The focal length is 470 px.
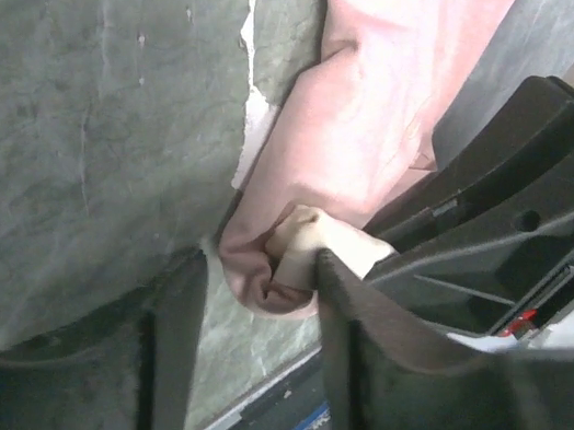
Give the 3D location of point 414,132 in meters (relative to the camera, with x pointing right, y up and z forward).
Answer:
(0.051, 0.033, 0.190)

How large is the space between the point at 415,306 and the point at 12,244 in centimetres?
15.2

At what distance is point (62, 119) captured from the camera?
10.1 cm

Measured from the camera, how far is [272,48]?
13.3cm

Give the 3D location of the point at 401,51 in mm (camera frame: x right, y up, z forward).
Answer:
(38, 54, 154)

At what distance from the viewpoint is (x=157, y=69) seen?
11.1 cm

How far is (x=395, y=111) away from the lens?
0.554ft

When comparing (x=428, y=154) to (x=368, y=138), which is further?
(x=428, y=154)

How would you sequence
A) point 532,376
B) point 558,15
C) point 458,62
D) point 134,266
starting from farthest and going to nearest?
point 558,15 → point 458,62 → point 134,266 → point 532,376

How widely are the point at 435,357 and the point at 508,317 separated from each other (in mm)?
157

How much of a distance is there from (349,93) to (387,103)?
0.076 ft

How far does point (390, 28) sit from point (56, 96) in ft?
0.326

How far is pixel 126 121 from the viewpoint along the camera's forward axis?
0.112 meters

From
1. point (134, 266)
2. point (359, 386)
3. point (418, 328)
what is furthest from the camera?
point (134, 266)

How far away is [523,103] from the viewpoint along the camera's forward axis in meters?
0.188

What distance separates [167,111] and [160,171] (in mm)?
17

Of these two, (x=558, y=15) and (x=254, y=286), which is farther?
(x=558, y=15)

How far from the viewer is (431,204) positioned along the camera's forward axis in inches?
7.60

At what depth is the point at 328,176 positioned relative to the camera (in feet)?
0.520

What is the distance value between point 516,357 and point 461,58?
17.0cm

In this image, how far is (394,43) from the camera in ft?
0.490

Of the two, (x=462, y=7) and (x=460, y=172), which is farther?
(x=460, y=172)

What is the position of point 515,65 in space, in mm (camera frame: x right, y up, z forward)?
(125, 82, 256)
